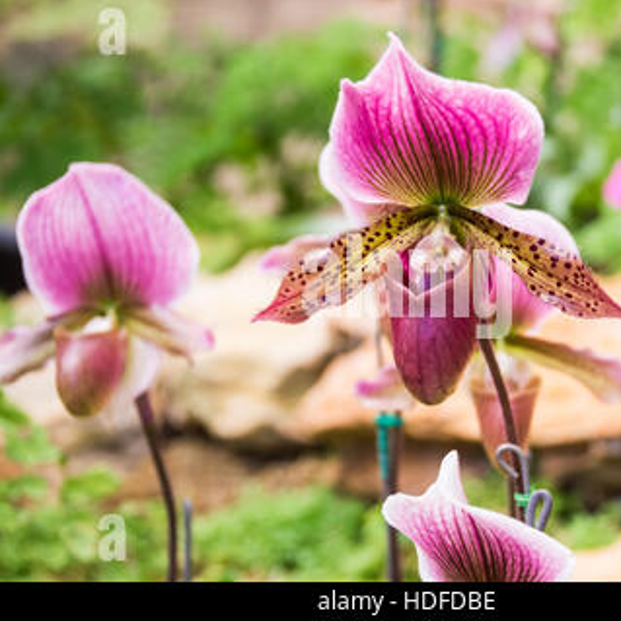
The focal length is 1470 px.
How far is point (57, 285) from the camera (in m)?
0.417
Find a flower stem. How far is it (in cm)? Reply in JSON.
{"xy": [162, 481], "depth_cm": 44.1}
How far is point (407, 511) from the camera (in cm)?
34.7
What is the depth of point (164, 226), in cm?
41.1
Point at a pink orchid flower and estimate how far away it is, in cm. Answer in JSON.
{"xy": [419, 195], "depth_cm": 36.6}
